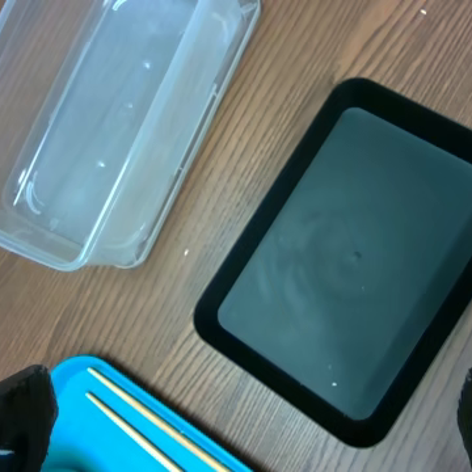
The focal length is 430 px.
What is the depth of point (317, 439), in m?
0.374
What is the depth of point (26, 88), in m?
0.444
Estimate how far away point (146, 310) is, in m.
0.425
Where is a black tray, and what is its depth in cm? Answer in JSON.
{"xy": [365, 262], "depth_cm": 38.5}
